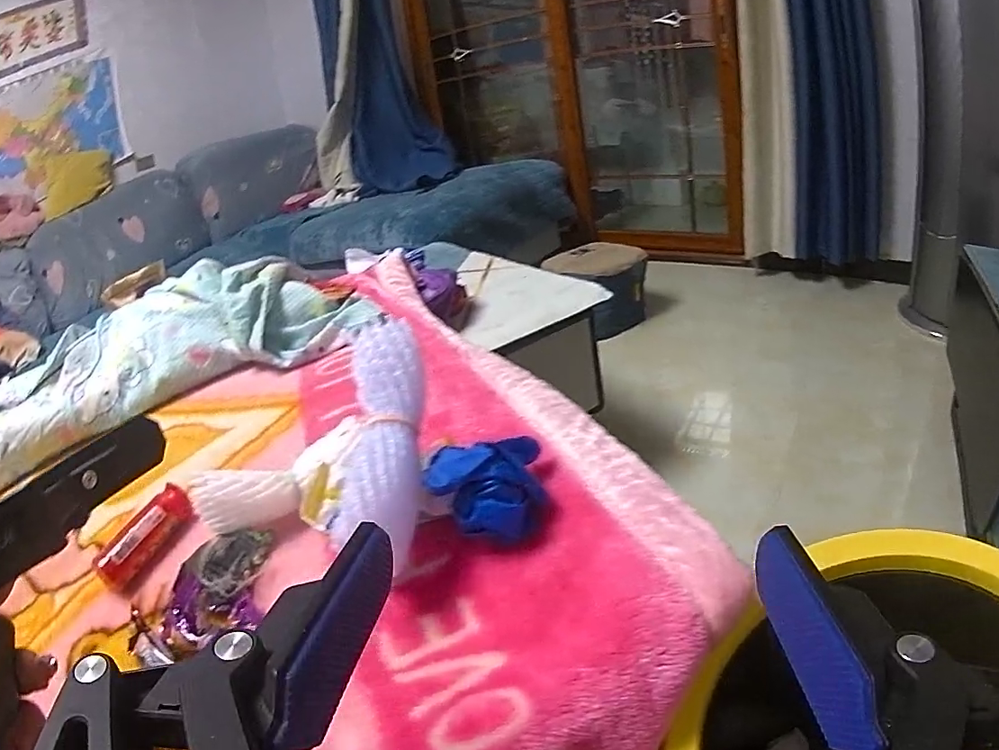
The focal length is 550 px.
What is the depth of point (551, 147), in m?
2.554
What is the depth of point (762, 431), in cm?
128.3
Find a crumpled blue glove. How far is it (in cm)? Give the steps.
Position in the image: (488, 488)
Edge pixels: (479, 442), (493, 546)
Span in pixels = sqrt((493 - 479)^2 + (546 - 442)^2) = 105 px
Actual span ≈ 5.6 cm
Distance = focal length * actual span / span in pixels = 550 * 5.6 / 105 = 29.3 cm
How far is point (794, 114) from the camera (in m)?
1.662
